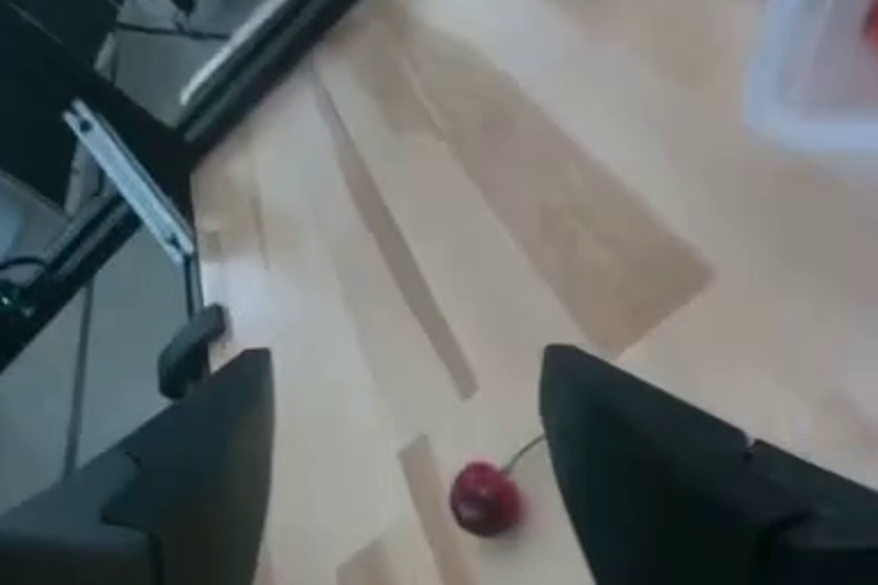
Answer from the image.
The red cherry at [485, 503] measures 2.4 cm across.
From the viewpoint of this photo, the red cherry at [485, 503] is 24.3 cm away.
